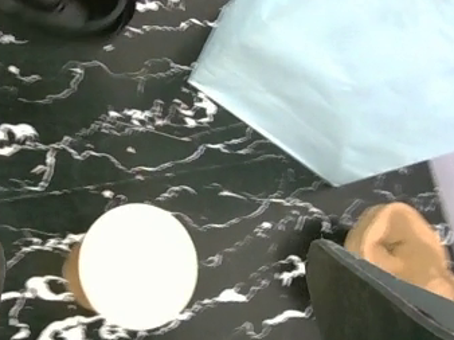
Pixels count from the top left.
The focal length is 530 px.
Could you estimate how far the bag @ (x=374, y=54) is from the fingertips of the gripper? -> Roughly 12.6 in.
